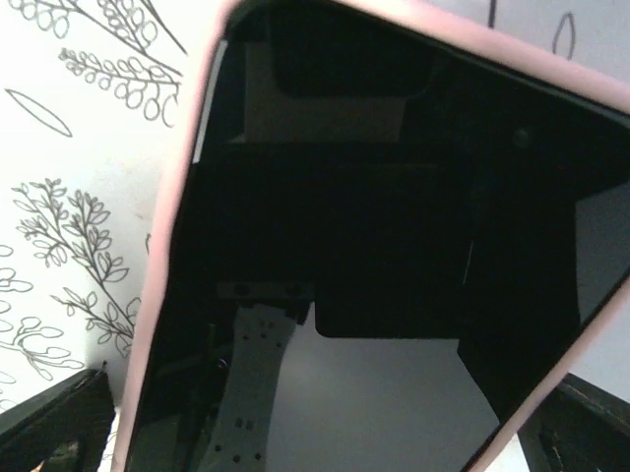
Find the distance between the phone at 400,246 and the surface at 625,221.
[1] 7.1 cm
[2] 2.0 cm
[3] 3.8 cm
[3] 3.8 cm
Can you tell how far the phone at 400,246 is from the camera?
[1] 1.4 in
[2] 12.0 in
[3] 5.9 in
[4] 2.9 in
[4] 2.9 in
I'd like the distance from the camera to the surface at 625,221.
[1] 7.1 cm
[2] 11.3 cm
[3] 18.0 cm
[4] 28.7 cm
[1] 7.1 cm
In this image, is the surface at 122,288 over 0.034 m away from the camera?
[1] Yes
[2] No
[1] Yes
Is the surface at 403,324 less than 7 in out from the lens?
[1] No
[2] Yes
[2] Yes
